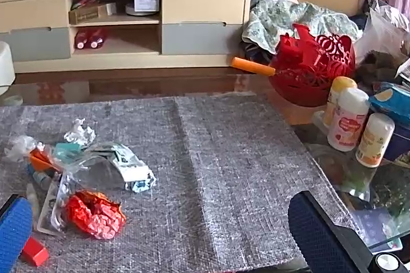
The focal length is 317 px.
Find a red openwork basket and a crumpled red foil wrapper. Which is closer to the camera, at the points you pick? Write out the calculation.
Red openwork basket: pixel (313, 68), depth ≈ 56.7 cm
Crumpled red foil wrapper: pixel (95, 214), depth ≈ 34.5 cm
Comparison: 34.5 < 56.7
Answer: crumpled red foil wrapper
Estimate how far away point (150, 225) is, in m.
0.365
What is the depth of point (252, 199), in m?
0.401
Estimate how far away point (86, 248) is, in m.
0.333
